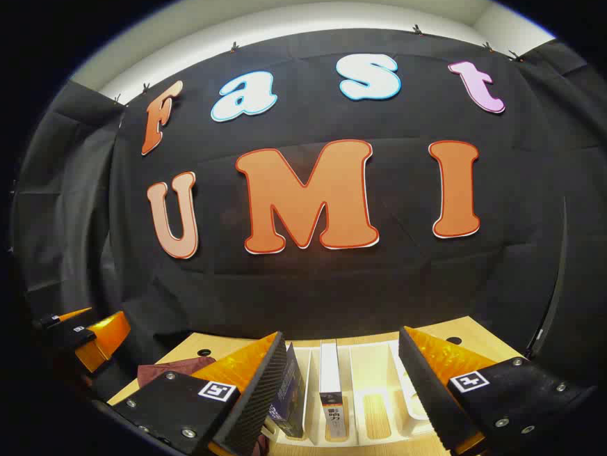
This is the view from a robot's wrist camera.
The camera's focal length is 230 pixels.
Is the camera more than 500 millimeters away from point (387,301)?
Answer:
Yes.
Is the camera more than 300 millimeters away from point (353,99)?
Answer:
Yes.
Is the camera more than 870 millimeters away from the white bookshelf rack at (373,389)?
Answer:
No.
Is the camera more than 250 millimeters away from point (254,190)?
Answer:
Yes.
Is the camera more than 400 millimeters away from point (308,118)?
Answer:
Yes.
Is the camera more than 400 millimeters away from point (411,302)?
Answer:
Yes.
